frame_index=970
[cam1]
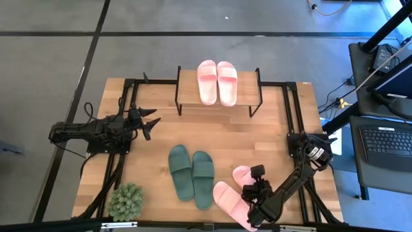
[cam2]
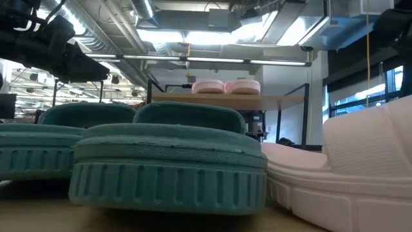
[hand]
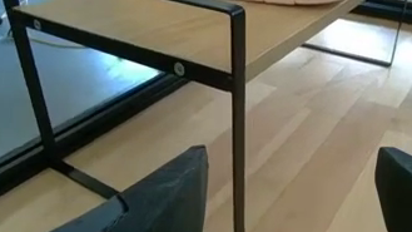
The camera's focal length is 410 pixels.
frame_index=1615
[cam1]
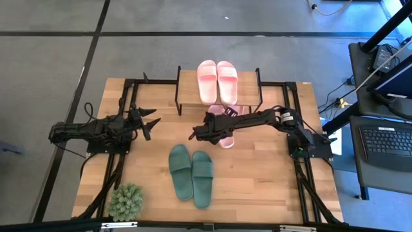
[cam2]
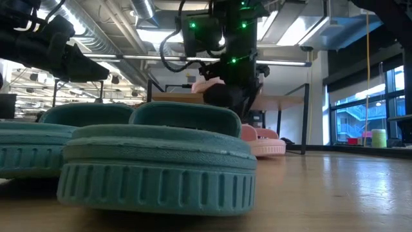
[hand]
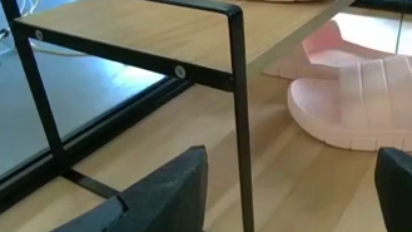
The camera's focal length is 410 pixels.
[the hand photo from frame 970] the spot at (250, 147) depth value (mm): 388
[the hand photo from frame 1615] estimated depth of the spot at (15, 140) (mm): 2038
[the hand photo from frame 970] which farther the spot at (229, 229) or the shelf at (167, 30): spot at (229, 229)
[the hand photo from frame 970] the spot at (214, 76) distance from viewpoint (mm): 204
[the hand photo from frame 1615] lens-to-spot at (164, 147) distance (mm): 402
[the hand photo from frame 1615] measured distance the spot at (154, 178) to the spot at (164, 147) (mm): 318
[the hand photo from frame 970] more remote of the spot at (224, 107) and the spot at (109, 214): spot at (224, 107)
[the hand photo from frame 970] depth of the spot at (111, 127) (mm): 430
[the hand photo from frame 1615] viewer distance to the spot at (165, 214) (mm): 72
